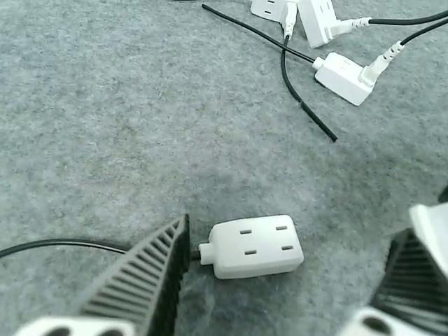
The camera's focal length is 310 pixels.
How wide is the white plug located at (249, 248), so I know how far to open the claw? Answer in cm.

3.2 cm

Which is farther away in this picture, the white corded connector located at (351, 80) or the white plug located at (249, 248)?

the white corded connector

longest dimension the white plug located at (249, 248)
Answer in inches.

2.2 in

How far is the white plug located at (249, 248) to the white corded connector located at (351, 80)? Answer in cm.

18.2 cm

